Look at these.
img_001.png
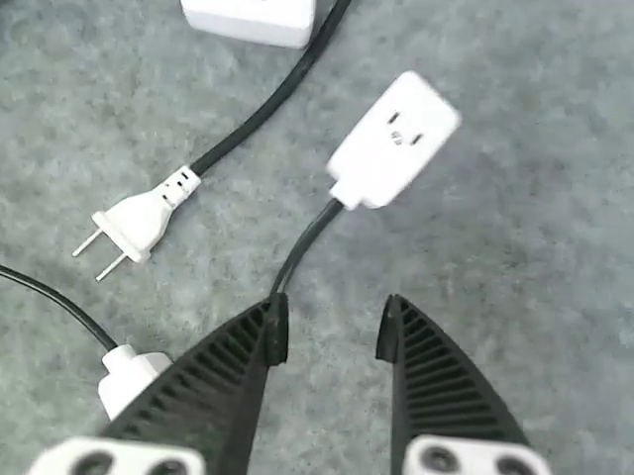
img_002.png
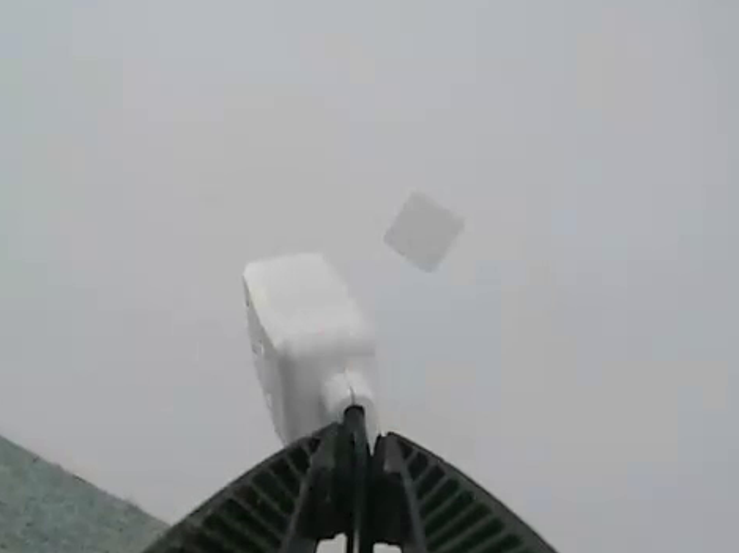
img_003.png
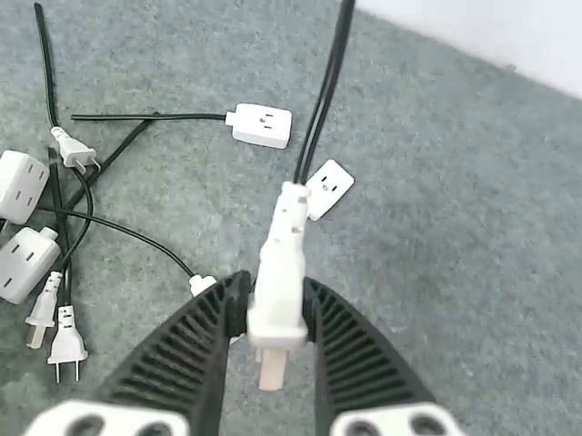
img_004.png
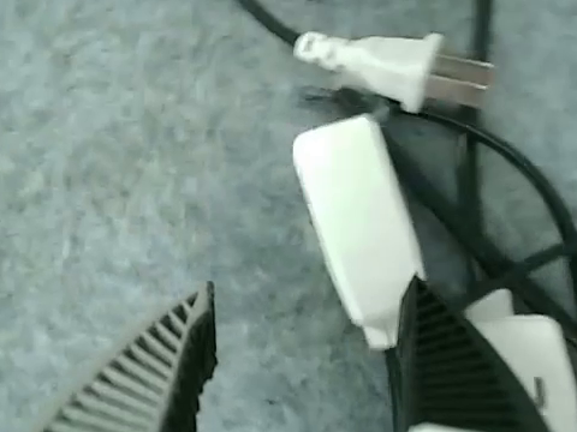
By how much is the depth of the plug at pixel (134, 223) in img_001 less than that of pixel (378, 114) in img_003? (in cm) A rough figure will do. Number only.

25

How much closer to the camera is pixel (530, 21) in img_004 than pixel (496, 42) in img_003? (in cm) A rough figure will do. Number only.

28

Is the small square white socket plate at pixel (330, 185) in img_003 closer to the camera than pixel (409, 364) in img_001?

no

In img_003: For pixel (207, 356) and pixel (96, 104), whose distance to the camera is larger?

pixel (96, 104)

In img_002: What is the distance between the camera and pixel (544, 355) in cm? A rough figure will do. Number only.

66

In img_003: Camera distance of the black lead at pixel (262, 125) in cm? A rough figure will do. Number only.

36

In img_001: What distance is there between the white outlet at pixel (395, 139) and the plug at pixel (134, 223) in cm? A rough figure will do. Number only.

10

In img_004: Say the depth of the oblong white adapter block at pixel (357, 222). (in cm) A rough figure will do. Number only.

13

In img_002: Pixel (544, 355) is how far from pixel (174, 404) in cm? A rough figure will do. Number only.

35

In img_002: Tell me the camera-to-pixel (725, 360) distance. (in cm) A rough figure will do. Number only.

66

